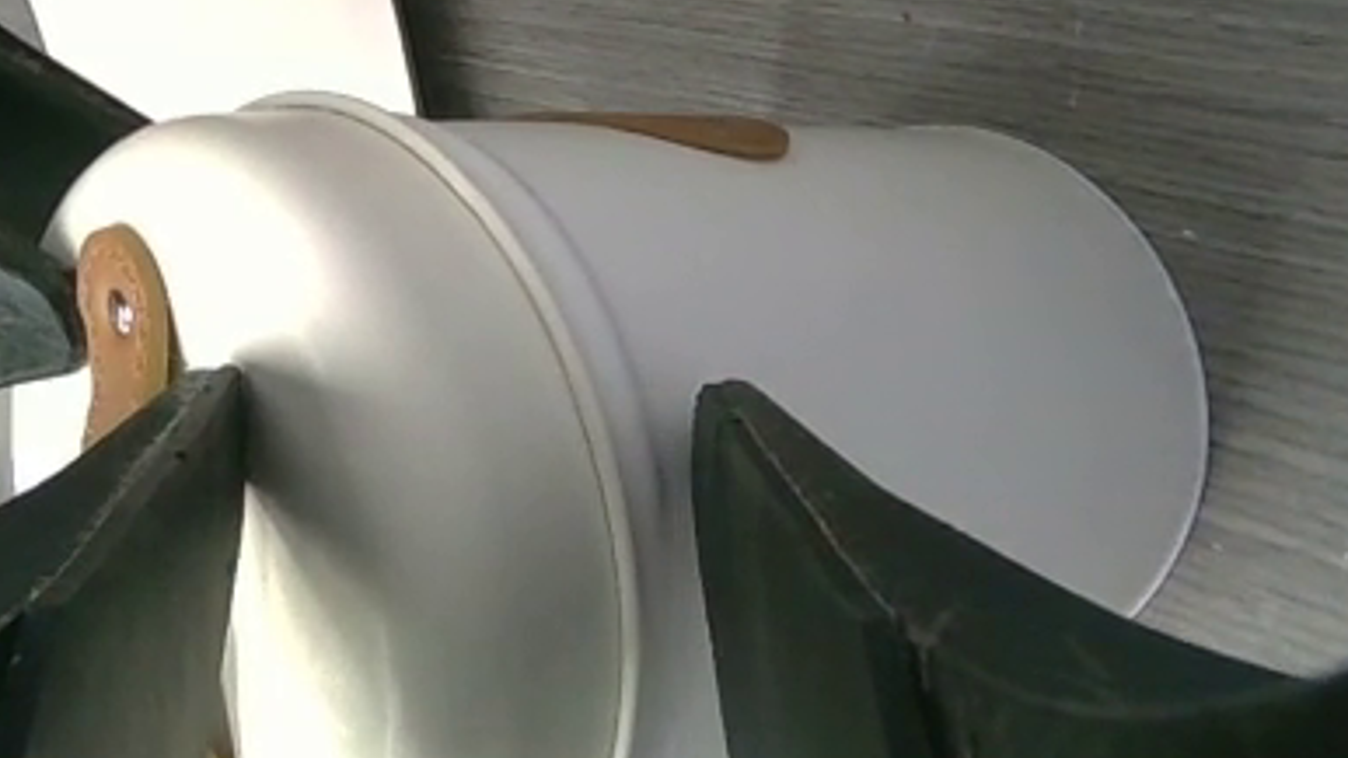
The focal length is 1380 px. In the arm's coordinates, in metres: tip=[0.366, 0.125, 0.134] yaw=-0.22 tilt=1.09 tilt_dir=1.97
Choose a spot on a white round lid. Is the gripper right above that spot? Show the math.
White round lid: pixel (431, 644)
Going straight down, the gripper lands at: (475, 404)
Gap right in the image ~ 0.012 m (measured in the arm's xy plane; from this camera angle, the point appears left of the landing spot)
Gap up in the image ~ -0.019 m
Image right, in the arm's axes = (cos(yaw), sin(yaw)) = (cos(-0.22), sin(-0.22)) = (0.976, -0.218)
Image up, in the arm's axes = (-sin(yaw), cos(yaw)) = (0.218, 0.976)
Move = gap right * image right + gap up * image up = 0.012 * (0.976, -0.218) + (-0.019) * (0.218, 0.976) = (0.008, -0.021) m
Goal = tip + move = (0.366, 0.125) + (0.008, -0.021) = (0.374, 0.104) m
Length of the move = sqrt(0.008**2 + (-0.021)**2) = 0.022 m
Lined up (within 0.02 m)? 0.022 >= 0.02, so no
